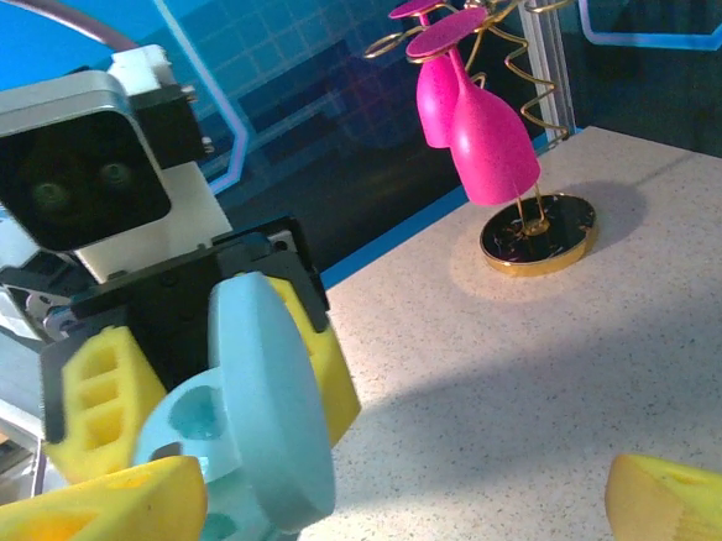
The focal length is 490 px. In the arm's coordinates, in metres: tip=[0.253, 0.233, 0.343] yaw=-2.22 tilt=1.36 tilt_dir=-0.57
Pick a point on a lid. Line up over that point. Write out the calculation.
Lid: at (266, 395)
Where the gripper would land: below the picture
Error right in the picture ≈ -0.013 m
Error up in the picture ≈ 0.003 m
Picture right, in the arm's axes = (cos(yaw), sin(yaw)) = (cos(-2.22), sin(-2.22)) = (-0.605, -0.797)
Picture up, in the arm's axes = (-sin(yaw), cos(yaw)) = (0.797, -0.605)
Move = error right · picture right + error up · picture up = -0.013 · (-0.605, -0.797) + 0.003 · (0.797, -0.605) = (0.010, 0.009) m
Goal = tip + move = (0.253, 0.233) + (0.010, 0.009) = (0.263, 0.242) m
Distance to move = √(0.010² + 0.009²) = 0.013 m
Lined up before moving (within 0.02 m)? 0.013 < 0.02, so yes
